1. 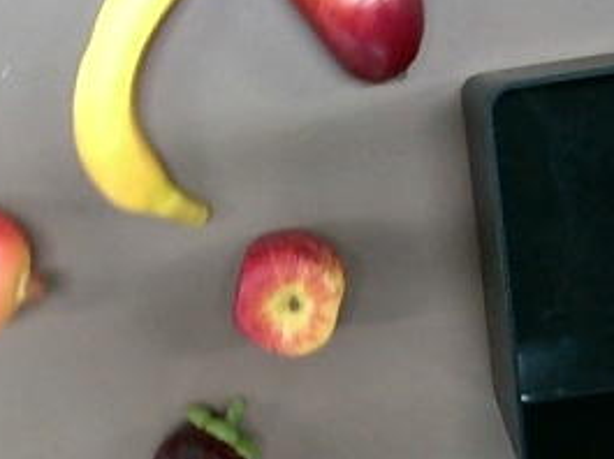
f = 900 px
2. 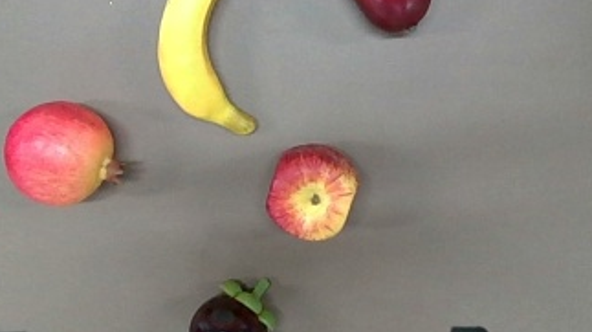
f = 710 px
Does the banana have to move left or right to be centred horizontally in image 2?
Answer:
right
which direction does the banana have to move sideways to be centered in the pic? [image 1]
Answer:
right
